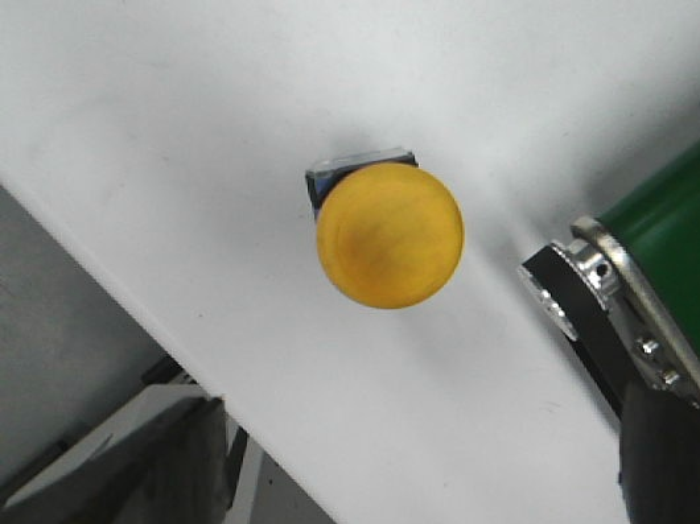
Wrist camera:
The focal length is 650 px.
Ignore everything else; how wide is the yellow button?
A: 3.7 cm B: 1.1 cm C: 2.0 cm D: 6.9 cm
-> A
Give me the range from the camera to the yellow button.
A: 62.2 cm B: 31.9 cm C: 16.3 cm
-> C
